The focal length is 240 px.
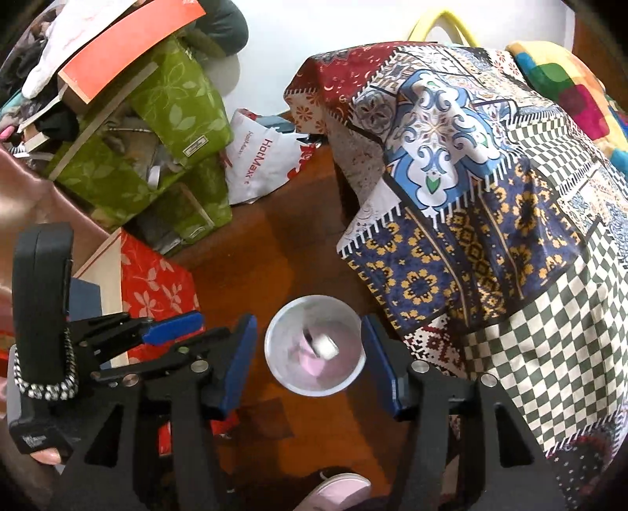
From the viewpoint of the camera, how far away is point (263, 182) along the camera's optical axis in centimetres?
77.9

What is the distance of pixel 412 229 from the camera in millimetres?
224

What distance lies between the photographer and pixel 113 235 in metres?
0.471

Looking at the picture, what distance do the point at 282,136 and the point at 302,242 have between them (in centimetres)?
34.6

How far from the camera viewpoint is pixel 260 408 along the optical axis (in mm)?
552

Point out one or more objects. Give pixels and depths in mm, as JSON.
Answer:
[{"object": "red flowered box", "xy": [156, 283], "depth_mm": 530}, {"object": "patchwork cloth", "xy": [471, 177], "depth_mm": 168}, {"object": "small white crumpled scrap", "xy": [326, 346], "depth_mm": 540}, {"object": "white HotMaxx bag", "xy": [258, 161], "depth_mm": 717}]

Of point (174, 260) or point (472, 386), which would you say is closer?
point (472, 386)

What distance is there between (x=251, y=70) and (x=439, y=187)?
880mm

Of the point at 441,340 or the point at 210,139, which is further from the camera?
the point at 210,139

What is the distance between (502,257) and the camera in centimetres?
16.8

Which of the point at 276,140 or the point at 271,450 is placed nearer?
the point at 271,450

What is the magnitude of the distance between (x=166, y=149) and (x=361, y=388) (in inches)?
28.65

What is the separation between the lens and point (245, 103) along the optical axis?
80.9 centimetres

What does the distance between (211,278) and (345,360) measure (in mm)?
489

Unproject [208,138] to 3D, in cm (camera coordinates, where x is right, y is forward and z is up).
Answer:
(-21.2, 44.8, 26.3)

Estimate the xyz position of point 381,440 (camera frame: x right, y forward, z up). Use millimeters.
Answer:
(185, 453, -441)

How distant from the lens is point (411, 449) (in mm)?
43

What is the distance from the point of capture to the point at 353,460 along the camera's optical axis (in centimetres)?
44.4
